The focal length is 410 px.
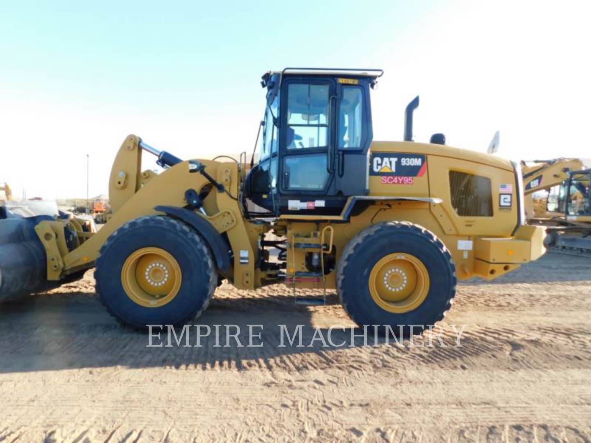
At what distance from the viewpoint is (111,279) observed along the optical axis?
14.9ft

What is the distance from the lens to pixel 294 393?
3.24m

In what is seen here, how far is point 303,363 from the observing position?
3.79m

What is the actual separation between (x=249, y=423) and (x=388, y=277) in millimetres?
2411

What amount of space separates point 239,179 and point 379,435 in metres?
3.49

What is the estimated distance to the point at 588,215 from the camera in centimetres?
1352

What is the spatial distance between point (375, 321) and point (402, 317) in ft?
1.00

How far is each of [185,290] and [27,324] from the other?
6.58 feet

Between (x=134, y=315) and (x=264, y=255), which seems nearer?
(x=134, y=315)

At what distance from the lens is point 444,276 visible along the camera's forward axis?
14.7ft

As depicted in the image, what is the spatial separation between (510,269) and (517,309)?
1257mm

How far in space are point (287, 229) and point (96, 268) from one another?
7.32 ft

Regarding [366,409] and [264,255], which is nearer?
[366,409]

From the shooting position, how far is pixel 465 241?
5.12 meters

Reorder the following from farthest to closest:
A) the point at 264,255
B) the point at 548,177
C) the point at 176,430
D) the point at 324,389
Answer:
the point at 548,177 > the point at 264,255 > the point at 324,389 > the point at 176,430

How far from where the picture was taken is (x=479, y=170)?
5172 millimetres

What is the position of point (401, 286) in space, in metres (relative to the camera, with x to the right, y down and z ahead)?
(1.21, 0.74, 4.66)

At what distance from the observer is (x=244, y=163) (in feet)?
18.3

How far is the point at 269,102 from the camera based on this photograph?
510cm

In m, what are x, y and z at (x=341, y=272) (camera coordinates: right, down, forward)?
(0.51, 0.57, 4.48)

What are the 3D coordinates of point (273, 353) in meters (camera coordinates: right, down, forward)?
(-0.22, 1.31, 4.03)

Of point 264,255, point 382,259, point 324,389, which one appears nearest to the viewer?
point 324,389

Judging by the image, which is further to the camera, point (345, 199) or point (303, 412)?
point (345, 199)
